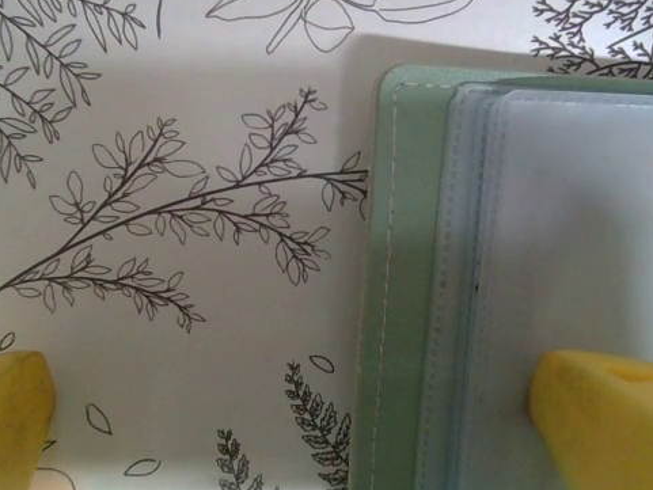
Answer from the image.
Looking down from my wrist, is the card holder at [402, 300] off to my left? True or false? False.
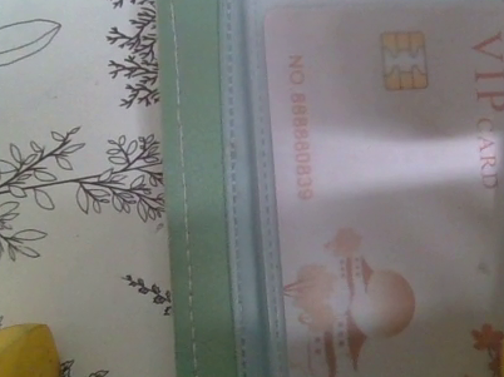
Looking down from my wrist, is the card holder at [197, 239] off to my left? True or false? True.
